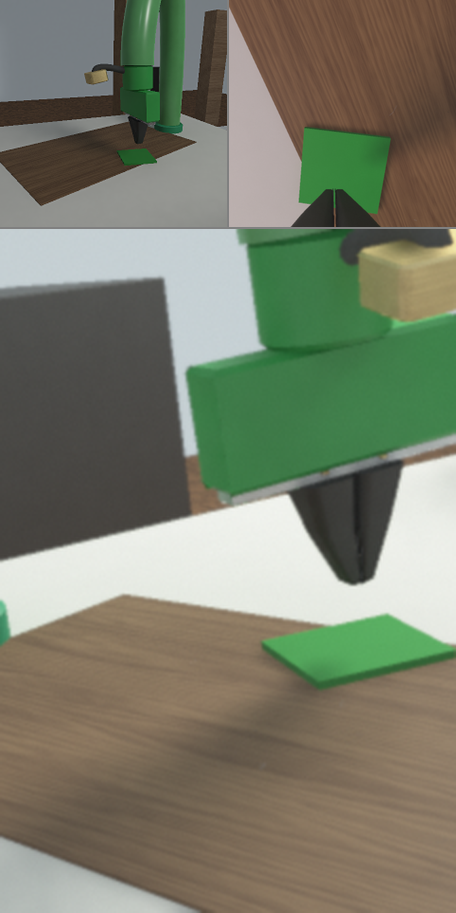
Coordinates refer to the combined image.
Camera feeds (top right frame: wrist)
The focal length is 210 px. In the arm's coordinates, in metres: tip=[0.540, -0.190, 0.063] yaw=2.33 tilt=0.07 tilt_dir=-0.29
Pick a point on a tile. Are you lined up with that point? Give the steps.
Tile: pixel (343, 165)
Spot straight below the gripper: (336, 175)
Gap right in the image ~ 0.007 m
Gap up in the image ~ 0.010 m
Image right, in the arm's axes = (cos(yaw), sin(yaw)) = (cos(2.33), sin(2.33)) = (-0.688, 0.725)
Image up, in the arm's axes = (-sin(yaw), cos(yaw)) = (-0.725, -0.688)
Move = gap right * image right + gap up * image up = 0.007 * (-0.688, 0.725) + 0.010 * (-0.725, -0.688) = (-0.012, -0.002) m
Goal = tip + move = (0.540, -0.190) + (-0.012, -0.002) = (0.528, -0.192) m
Distance to move = sqrt((-0.012)**2 + (-0.002)**2) = 0.012 m
Lined up (within 0.02 m)? 0.012 < 0.02, so yes
